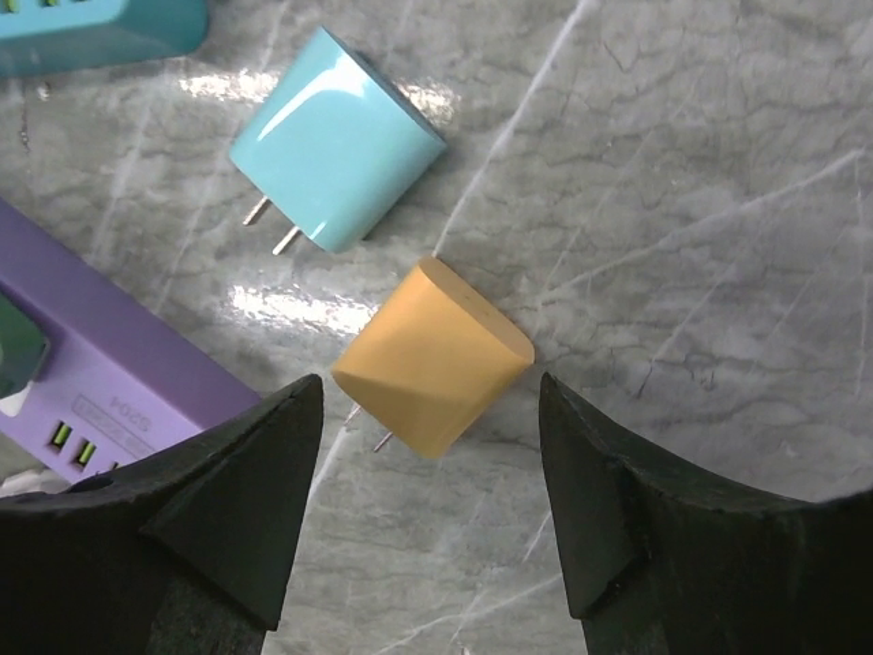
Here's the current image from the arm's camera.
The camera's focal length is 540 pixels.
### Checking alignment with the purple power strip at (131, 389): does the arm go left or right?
Left

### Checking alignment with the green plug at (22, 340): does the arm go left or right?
Left

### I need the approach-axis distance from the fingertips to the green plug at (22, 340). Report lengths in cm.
Around 1.0 centimetres

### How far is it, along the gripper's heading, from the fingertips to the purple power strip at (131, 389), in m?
Around 0.005 metres

